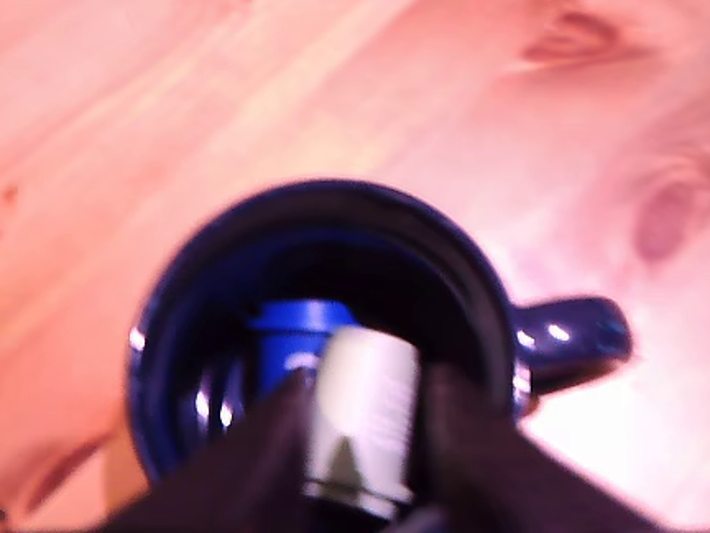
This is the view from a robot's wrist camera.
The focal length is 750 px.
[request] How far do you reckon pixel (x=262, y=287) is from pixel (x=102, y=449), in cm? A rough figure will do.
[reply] Approximately 9 centimeters.
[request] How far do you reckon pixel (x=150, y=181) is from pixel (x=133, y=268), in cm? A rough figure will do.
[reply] Approximately 3 centimeters.
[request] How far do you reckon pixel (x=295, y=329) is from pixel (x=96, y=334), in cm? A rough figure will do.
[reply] Approximately 8 centimeters.
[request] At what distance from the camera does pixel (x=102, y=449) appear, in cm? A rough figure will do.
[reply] Approximately 24 centimeters.
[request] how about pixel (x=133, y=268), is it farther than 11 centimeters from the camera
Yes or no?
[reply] Yes.
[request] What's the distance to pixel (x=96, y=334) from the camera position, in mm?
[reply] Approximately 250 millimeters.
